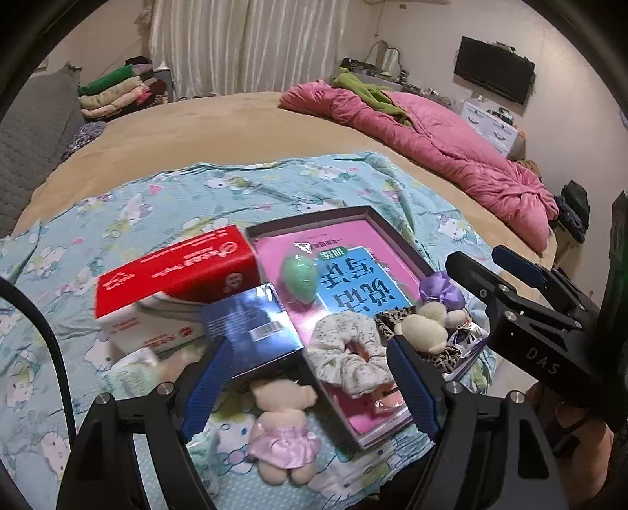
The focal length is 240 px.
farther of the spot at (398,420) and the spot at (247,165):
The spot at (247,165)
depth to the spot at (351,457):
180 mm
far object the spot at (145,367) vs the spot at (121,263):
The spot at (121,263)
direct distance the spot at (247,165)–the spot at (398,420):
567 mm
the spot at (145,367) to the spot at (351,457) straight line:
218 mm
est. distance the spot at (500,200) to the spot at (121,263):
945 mm
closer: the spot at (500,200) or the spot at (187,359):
The spot at (187,359)
